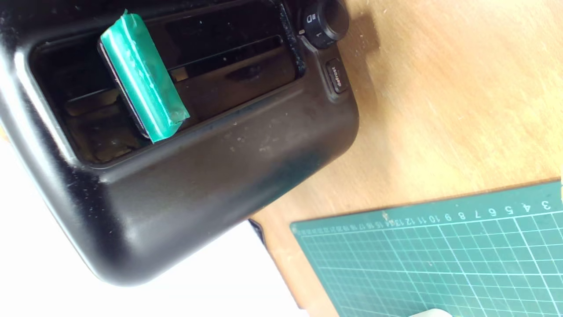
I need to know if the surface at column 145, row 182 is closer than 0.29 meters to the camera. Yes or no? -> Yes
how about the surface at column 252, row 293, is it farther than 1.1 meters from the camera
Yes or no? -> No
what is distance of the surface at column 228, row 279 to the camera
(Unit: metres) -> 0.623 meters
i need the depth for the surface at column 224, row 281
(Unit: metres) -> 0.620 meters
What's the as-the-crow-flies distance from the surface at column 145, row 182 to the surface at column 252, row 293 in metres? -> 0.495 meters
